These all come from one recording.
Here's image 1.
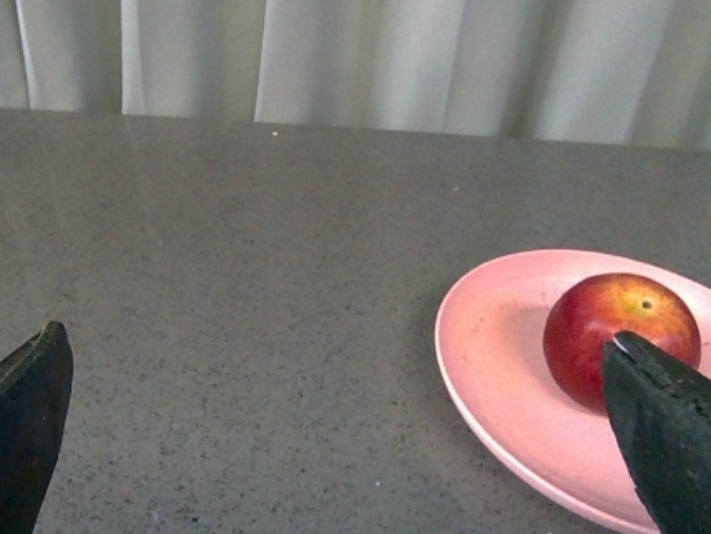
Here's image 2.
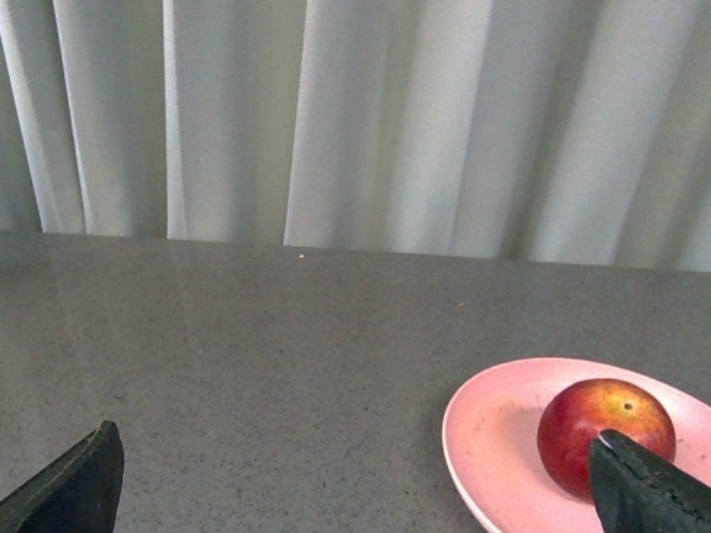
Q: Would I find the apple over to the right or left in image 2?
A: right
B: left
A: A
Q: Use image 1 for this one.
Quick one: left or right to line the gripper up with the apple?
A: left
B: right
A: B
